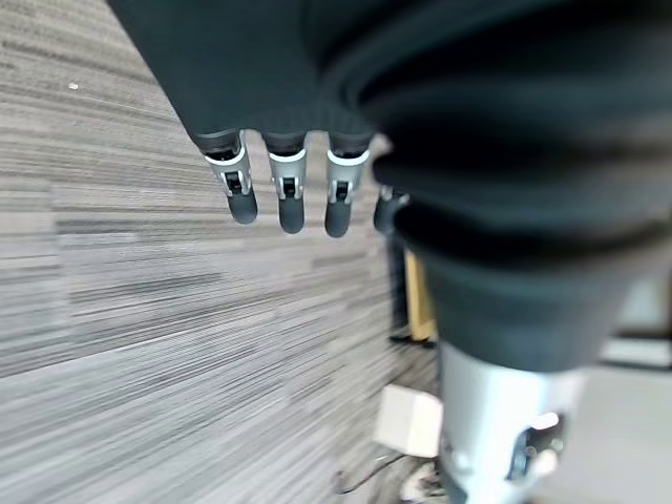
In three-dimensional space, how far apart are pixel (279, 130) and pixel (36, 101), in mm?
597 millimetres

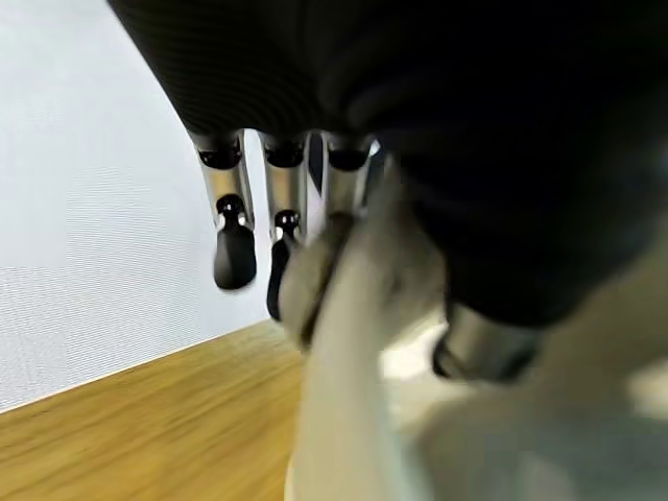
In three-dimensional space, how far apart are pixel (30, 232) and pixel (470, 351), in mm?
135 millimetres

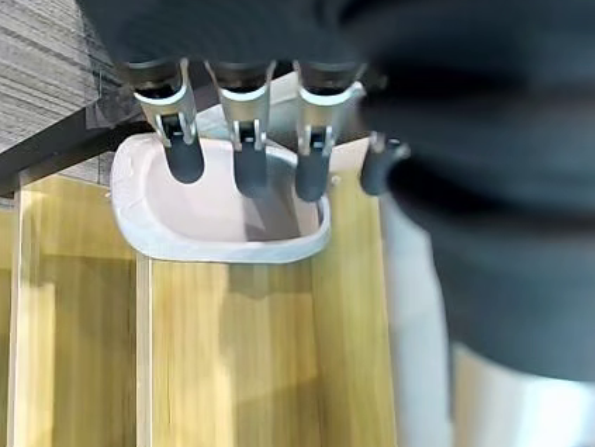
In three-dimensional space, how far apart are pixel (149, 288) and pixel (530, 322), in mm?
243 millimetres

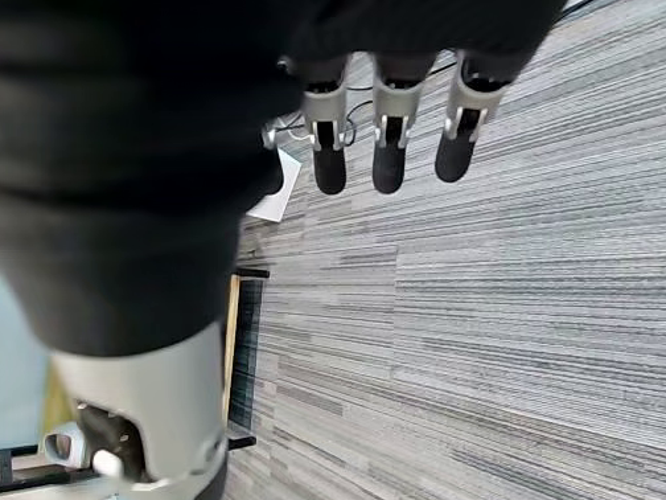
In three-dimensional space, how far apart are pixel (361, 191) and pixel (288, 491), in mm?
772 millimetres

